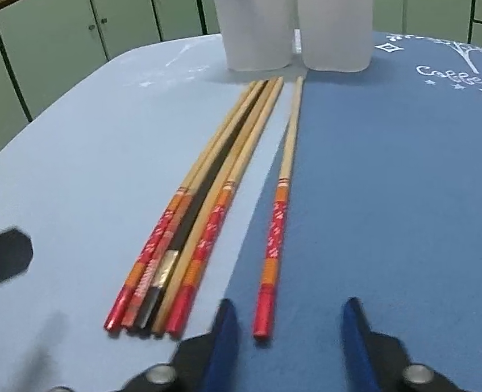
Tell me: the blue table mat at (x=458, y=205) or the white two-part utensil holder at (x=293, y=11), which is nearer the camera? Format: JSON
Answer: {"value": "blue table mat"}
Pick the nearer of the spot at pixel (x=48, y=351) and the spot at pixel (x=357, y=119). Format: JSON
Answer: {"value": "spot at pixel (x=48, y=351)"}
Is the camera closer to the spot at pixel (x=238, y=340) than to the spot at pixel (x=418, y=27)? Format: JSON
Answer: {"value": true}
